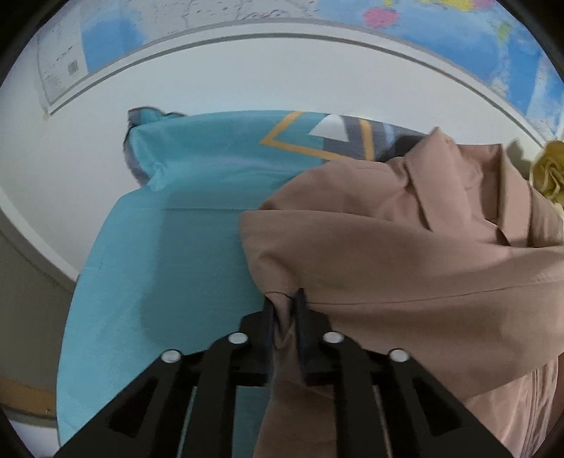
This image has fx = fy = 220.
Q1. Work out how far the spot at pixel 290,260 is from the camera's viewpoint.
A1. 13.0 cm

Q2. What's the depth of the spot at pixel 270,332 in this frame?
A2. 8.6 cm

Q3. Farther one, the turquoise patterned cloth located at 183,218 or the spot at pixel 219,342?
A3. The turquoise patterned cloth located at 183,218

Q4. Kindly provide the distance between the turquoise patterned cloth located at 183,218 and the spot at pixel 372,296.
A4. 16.3 cm

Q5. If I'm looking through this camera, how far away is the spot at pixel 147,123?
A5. 20.3 cm

